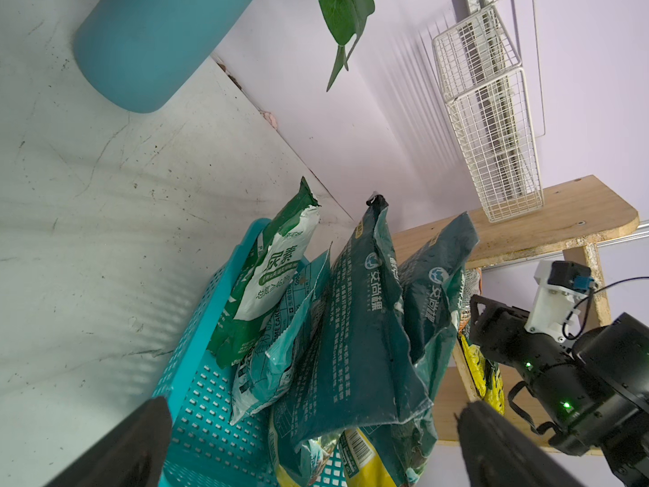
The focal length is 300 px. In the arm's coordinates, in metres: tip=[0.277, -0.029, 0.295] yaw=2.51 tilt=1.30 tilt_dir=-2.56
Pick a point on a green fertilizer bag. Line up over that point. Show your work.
Green fertilizer bag: pixel (274, 257)
Spot straight below the gripper: (35, 462)
Offset right in the image ≈ 0.070 m
Offset up in the image ≈ 0.145 m
Image right, in the arm's axes = (cos(yaw), sin(yaw)) = (cos(2.51), sin(2.51)) = (-0.807, 0.590)
Image up, in the arm's axes = (-sin(yaw), cos(yaw)) = (-0.590, -0.807)
Move = offset right × image right + offset up × image up = 0.070 × (-0.807, 0.590) + 0.145 × (-0.590, -0.807) = (-0.142, -0.076) m
New position = tip + move = (0.277, -0.029) + (-0.142, -0.076) = (0.135, -0.105) m
Distance to move = √((-0.142)² + (-0.076)²) = 0.161 m
Lined up to begin with (within 0.02 m)? 0.161 ≥ 0.02, so no
